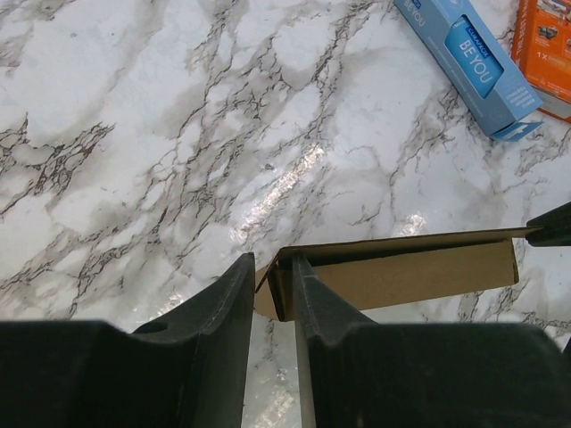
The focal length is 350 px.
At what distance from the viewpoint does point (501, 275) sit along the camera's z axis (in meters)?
0.179

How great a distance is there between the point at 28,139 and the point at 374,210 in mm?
256

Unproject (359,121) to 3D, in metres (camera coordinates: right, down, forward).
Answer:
(0.060, -0.081, 0.294)

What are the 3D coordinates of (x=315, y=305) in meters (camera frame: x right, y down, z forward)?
(0.007, 0.022, 0.090)

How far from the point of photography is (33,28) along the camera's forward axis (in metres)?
0.260

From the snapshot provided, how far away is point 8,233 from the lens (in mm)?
225

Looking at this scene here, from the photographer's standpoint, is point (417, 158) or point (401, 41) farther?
point (401, 41)

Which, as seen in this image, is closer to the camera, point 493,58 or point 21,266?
point 21,266

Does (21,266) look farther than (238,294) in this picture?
Yes

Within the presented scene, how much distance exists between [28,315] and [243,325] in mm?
190

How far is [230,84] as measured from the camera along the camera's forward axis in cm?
27.9

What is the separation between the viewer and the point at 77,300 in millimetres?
224

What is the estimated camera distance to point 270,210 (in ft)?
0.858

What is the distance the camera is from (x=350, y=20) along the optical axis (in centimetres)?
31.7

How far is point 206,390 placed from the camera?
2.38 inches

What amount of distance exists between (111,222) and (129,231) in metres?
0.014

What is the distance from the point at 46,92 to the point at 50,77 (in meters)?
0.013

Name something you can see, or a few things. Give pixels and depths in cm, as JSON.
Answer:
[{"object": "orange packet", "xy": [549, 45], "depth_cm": 32.2}, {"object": "slim blue packet", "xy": [473, 58], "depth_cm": 30.4}]
